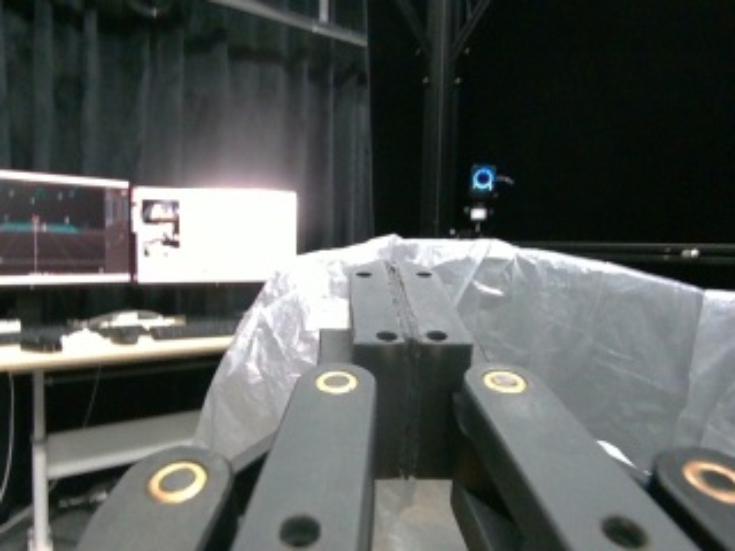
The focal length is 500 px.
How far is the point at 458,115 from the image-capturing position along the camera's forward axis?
152.1 cm

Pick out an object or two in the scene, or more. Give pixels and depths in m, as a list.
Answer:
- bag [586, 334]: 0.244 m

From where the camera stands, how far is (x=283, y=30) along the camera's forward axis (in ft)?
7.281

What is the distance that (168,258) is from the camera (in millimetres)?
1746

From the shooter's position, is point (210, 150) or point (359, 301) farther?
point (210, 150)

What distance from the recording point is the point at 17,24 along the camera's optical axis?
164.9 centimetres

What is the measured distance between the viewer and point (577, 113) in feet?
3.983

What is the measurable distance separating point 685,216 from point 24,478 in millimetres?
2102

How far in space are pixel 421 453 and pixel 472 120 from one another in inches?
59.58

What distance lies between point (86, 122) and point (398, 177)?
3.919ft

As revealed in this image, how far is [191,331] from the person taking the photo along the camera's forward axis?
157.8 cm

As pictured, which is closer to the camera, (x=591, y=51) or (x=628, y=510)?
(x=628, y=510)

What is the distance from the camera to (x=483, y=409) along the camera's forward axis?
0.070 m

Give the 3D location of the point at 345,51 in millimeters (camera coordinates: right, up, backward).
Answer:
(-107, 1082, -2403)

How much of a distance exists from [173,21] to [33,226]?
99.6 centimetres

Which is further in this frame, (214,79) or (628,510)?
(214,79)

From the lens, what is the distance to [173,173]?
195.7 centimetres

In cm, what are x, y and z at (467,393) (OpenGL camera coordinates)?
(1.5, -1.8, -7.5)
